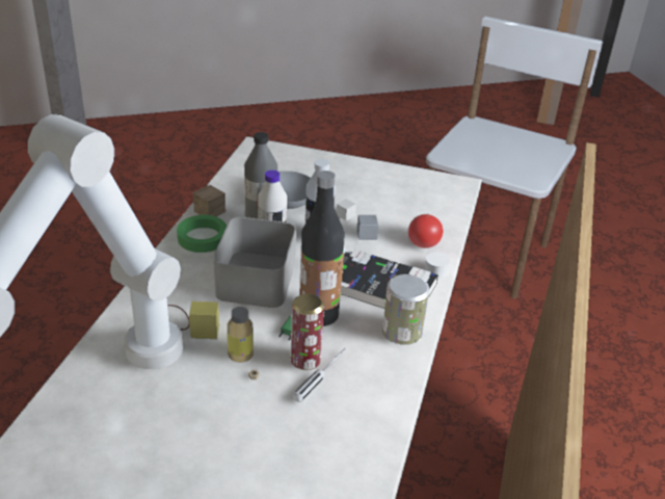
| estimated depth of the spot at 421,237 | 1.66 m |
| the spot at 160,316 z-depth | 1.33 m |
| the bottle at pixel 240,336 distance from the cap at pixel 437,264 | 0.46 m |
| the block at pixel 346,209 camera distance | 1.75 m |
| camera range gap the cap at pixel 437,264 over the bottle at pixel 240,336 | 0.25 m |
